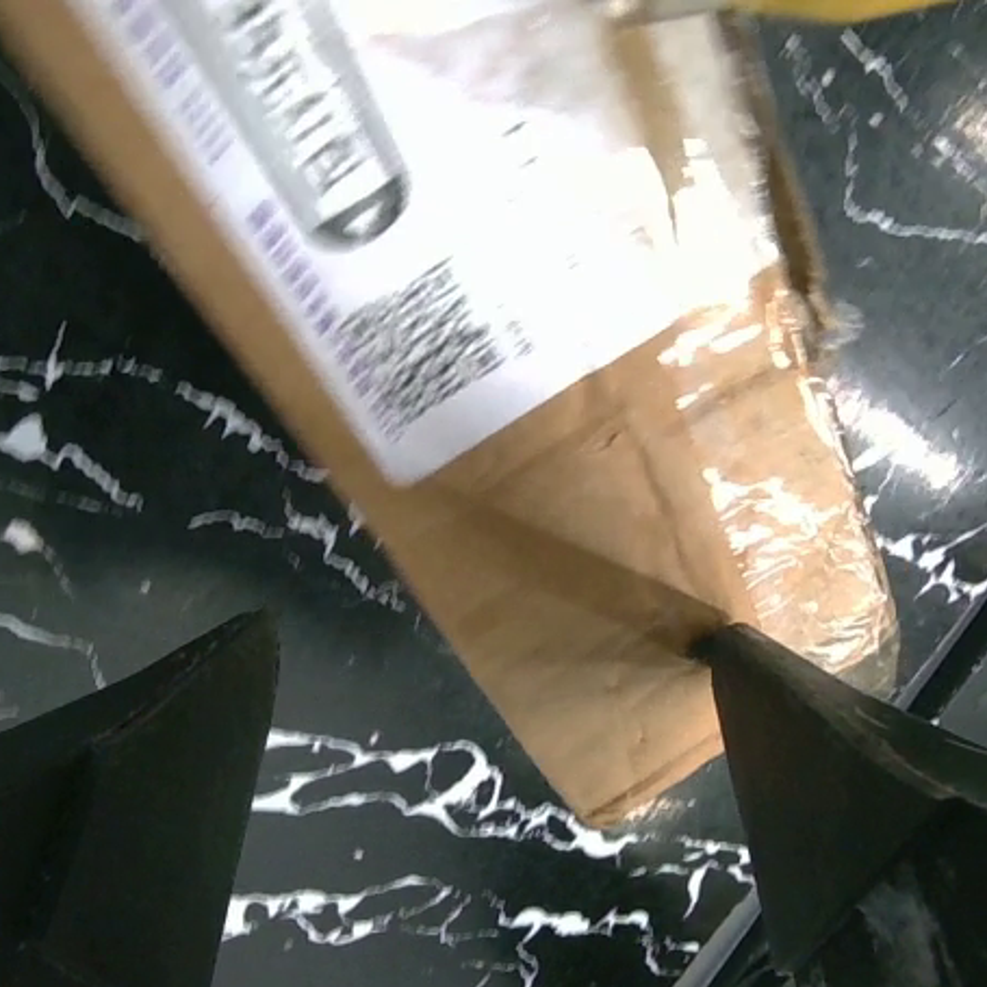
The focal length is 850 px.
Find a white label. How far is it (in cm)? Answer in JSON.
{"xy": [445, 233], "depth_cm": 10.2}
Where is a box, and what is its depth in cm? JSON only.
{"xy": [493, 239], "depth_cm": 10.4}
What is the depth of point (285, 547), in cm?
19.1
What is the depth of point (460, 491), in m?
0.118
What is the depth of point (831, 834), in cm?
9.6
